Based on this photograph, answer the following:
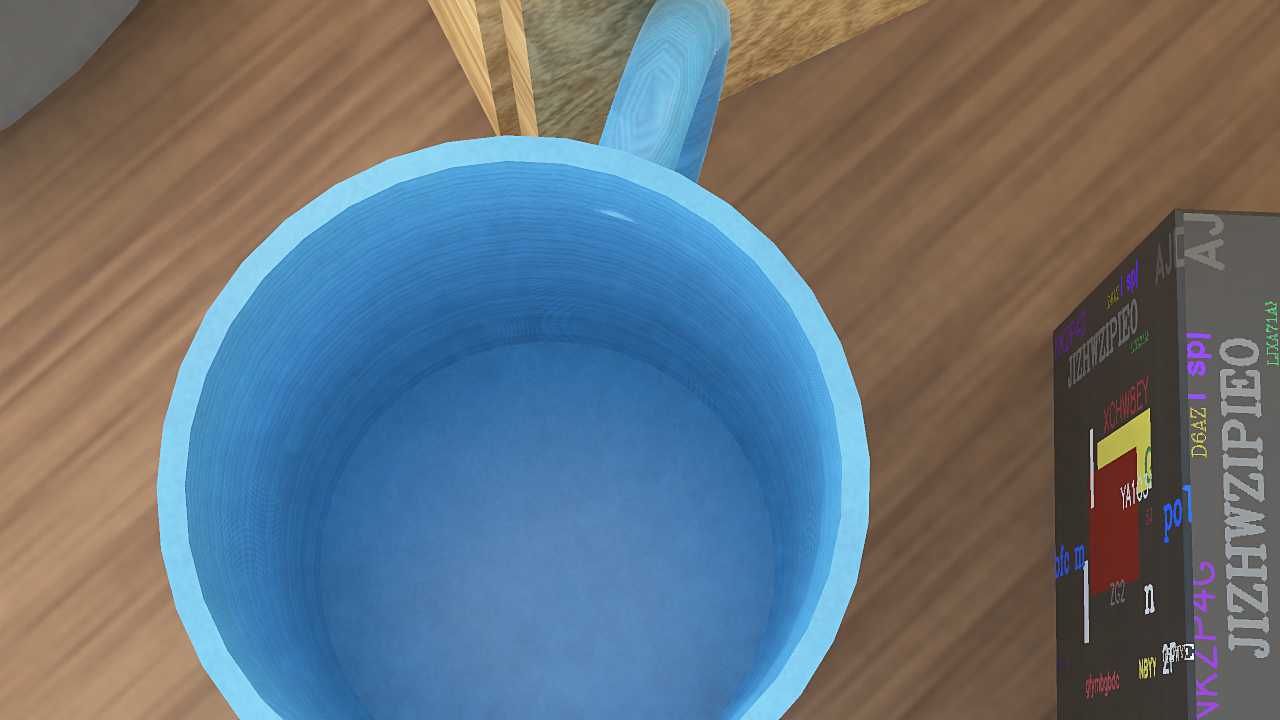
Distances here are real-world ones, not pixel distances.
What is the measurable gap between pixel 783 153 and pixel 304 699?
128 mm

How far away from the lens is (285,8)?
307 millimetres

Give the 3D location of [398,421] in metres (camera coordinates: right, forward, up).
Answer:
(-0.038, 0.287, -0.010)

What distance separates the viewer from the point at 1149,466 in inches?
9.31

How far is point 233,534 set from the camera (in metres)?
0.218

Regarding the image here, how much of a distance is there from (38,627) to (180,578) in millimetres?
103

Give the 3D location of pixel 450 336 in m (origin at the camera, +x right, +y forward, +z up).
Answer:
(-0.028, 0.273, 0.004)

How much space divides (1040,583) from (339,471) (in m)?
0.111

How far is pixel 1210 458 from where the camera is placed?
22.2 centimetres

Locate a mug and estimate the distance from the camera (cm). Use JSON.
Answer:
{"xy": [521, 436], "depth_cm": 28.7}

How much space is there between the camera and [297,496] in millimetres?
258

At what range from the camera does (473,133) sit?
30.2cm

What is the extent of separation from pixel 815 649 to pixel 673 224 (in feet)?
0.171

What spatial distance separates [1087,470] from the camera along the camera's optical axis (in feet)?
0.882

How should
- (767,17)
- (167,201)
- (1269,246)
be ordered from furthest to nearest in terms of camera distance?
(167,201)
(767,17)
(1269,246)

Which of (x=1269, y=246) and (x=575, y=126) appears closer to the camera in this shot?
(x=1269, y=246)

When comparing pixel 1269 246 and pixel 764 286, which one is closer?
pixel 764 286

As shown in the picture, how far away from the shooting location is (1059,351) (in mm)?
290
